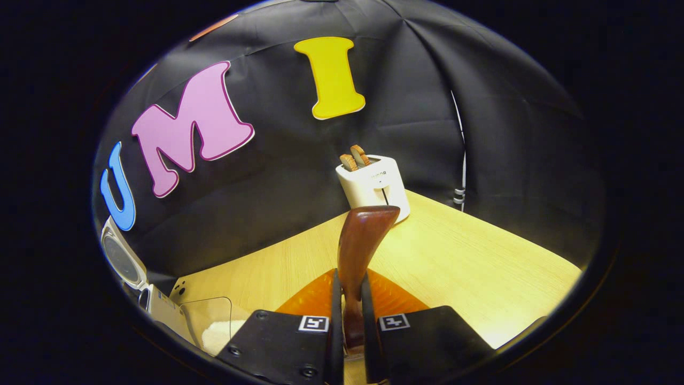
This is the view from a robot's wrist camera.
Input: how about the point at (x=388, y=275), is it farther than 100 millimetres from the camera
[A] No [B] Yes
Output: [B] Yes
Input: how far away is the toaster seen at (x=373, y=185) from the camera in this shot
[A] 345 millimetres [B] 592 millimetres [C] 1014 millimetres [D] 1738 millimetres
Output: [A] 345 millimetres
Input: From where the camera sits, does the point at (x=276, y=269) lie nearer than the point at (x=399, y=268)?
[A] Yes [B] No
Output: [B] No
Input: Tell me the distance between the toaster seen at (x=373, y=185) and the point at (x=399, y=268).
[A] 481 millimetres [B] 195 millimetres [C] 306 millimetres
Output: [B] 195 millimetres
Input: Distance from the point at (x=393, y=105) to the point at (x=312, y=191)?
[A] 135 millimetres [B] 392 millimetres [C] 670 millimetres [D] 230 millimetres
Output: [B] 392 millimetres
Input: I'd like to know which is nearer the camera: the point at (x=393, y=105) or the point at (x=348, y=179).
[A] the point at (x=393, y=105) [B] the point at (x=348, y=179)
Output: [B] the point at (x=348, y=179)
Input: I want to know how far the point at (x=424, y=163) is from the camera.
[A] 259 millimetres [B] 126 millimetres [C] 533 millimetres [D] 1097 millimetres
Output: [C] 533 millimetres
